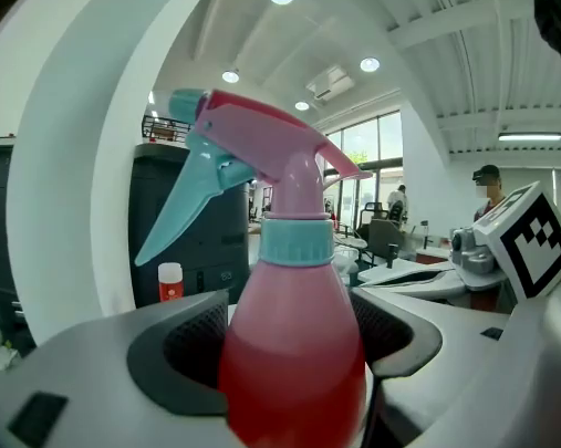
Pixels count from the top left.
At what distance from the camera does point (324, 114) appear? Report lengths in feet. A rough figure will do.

19 feet

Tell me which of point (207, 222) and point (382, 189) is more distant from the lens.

point (382, 189)

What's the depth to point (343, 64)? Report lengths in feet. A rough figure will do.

12 feet

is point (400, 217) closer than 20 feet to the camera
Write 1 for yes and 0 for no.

1

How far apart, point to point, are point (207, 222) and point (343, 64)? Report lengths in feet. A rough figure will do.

19 feet

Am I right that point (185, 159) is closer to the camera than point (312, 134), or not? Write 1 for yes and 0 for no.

0

